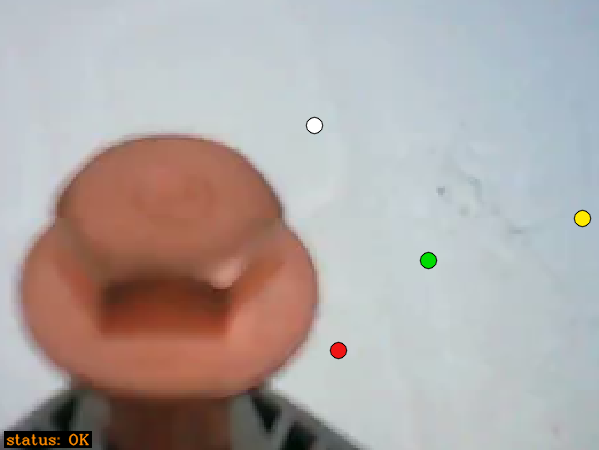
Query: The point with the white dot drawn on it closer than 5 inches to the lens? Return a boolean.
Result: False
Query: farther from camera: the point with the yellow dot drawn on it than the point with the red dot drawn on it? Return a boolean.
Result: False
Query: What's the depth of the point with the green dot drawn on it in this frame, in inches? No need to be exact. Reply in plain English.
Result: Seen from the camera, the point with the green dot drawn on it lies at a depth of 9 inches.
